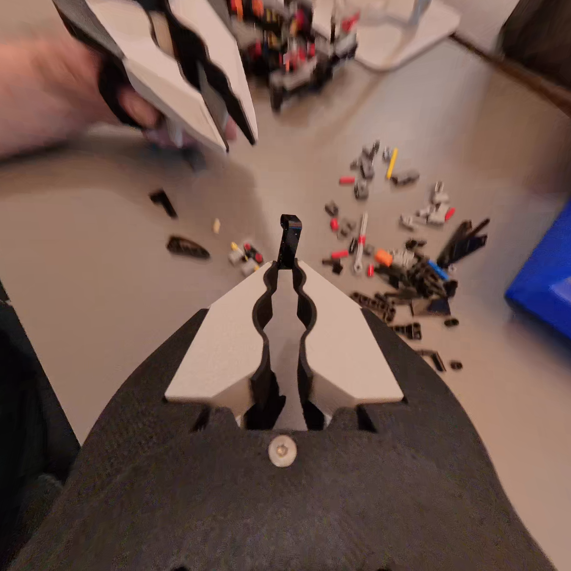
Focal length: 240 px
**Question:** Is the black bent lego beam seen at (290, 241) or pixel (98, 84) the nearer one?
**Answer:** The black bent lego beam seen at (290, 241).

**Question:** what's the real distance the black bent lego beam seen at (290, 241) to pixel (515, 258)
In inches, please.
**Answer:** 9.1 in.

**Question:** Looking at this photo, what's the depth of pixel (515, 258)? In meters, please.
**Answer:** 0.223 m.

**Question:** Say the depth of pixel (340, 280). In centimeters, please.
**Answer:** 21.7 cm.

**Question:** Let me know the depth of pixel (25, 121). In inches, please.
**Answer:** 8.6 in.

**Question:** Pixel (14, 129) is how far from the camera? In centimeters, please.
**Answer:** 22.1 cm.

